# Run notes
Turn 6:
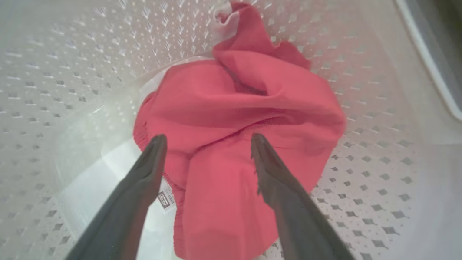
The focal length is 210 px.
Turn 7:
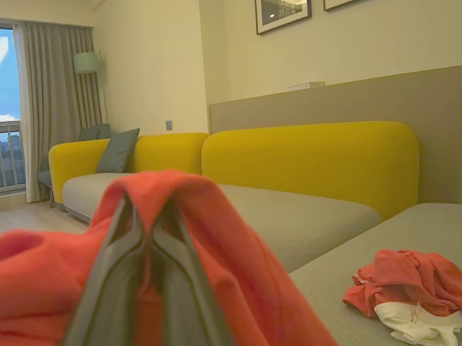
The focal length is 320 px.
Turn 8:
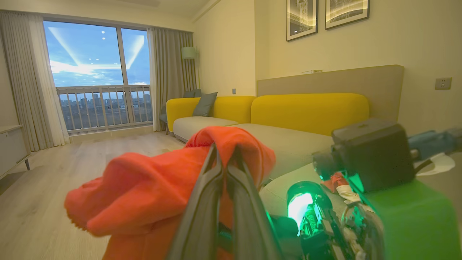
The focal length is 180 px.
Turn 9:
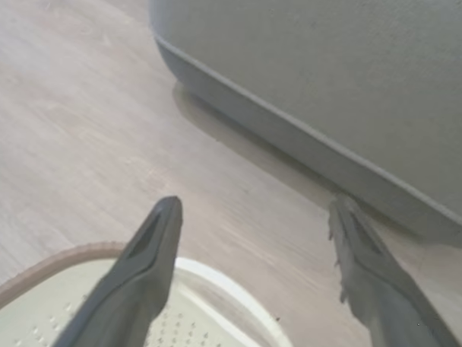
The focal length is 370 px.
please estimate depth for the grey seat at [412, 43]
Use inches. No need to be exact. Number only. 13
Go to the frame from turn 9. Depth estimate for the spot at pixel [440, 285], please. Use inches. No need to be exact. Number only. 19
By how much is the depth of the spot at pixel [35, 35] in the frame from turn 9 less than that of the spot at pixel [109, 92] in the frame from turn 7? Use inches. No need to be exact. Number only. 121
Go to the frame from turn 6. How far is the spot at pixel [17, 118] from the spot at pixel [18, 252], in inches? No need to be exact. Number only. 4
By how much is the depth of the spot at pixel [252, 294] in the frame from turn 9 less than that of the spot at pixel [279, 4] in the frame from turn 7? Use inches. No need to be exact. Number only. 79
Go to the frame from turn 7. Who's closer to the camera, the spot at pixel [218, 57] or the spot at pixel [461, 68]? spot at pixel [461, 68]
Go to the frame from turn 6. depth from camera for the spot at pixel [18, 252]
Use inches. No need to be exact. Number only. 6
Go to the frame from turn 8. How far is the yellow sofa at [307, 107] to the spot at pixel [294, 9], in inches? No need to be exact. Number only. 61
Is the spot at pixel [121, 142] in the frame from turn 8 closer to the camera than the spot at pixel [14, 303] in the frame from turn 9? No.
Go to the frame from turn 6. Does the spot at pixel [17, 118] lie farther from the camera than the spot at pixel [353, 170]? No.
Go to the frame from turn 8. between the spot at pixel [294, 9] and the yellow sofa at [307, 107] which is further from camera spot at pixel [294, 9]
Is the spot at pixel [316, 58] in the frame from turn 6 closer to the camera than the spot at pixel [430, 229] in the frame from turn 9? Yes.
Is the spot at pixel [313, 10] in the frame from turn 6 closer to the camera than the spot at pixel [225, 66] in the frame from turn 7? Yes.
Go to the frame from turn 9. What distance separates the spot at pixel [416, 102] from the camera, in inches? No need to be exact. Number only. 14
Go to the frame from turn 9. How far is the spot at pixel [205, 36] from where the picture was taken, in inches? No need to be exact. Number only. 19
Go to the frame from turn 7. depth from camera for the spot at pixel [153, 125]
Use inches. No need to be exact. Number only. 127
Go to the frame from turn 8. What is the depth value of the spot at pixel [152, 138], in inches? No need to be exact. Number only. 125
